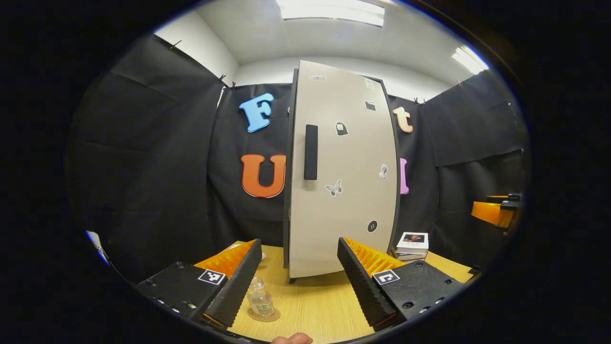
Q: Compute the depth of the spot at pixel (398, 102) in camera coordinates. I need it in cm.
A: about 96.8 centimetres
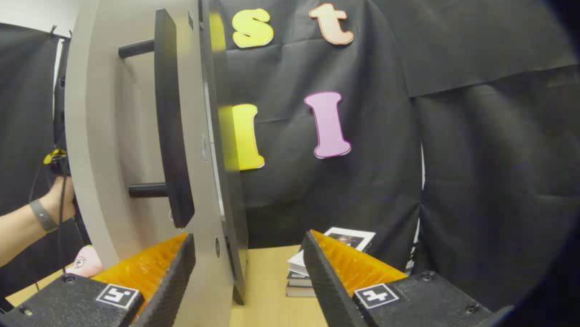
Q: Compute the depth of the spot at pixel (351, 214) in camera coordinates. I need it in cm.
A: about 99.0 centimetres
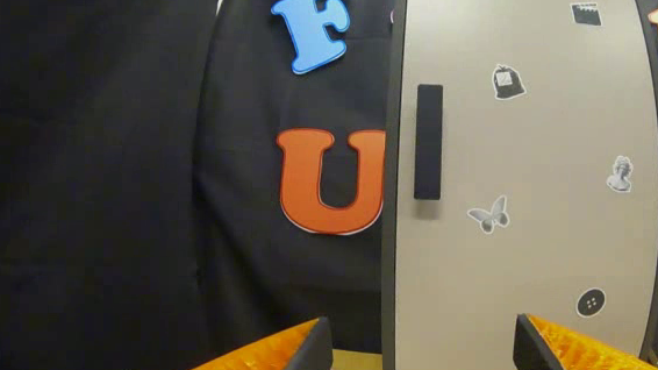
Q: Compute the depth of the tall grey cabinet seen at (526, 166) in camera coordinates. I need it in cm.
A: about 38.2 centimetres
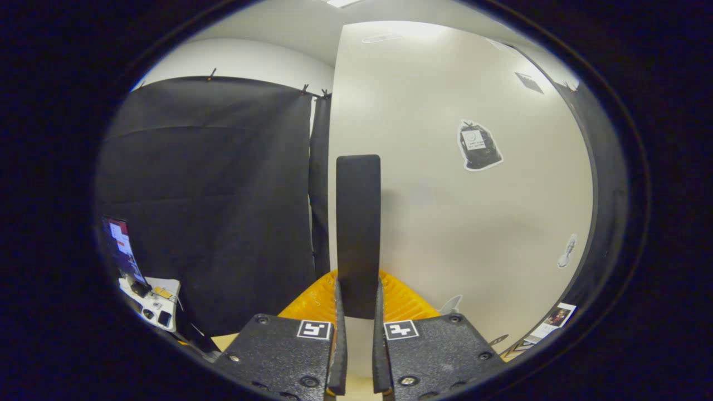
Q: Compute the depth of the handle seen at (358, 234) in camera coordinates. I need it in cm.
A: about 12.5 centimetres
